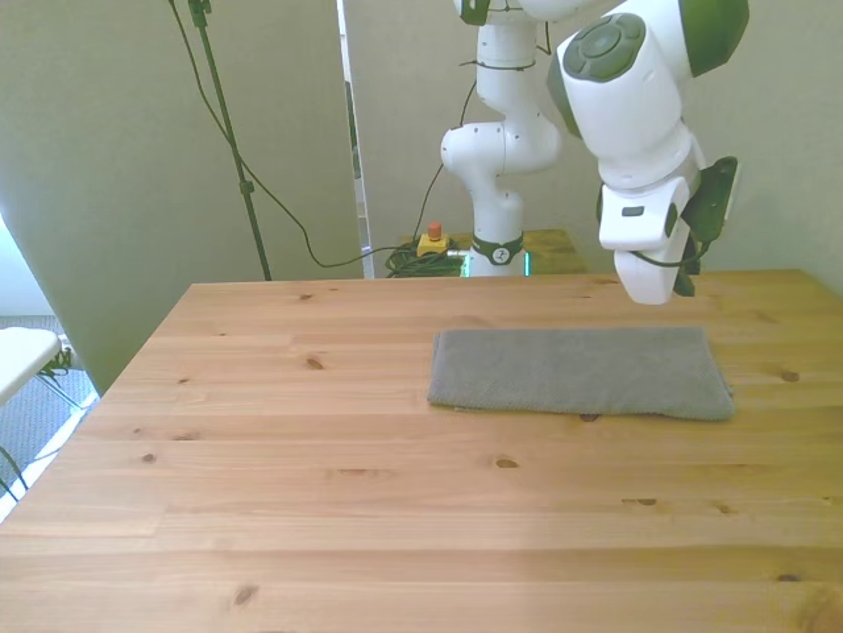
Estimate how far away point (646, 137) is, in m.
0.452
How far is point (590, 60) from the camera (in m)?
0.428
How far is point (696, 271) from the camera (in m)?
0.646
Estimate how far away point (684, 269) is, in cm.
60.1
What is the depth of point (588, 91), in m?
0.435
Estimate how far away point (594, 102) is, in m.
0.438
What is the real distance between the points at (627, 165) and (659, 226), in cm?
6.4
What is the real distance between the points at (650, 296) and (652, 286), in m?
0.016
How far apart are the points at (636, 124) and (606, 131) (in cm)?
2.5
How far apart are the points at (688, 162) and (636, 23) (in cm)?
13.7
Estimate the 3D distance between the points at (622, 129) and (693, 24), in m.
0.123
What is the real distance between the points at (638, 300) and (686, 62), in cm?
22.9
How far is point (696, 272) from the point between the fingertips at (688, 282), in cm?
1.6
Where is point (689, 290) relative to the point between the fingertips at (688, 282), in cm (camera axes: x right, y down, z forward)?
-0.9, 1.1, -2.0
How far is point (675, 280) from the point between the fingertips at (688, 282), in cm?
4.7
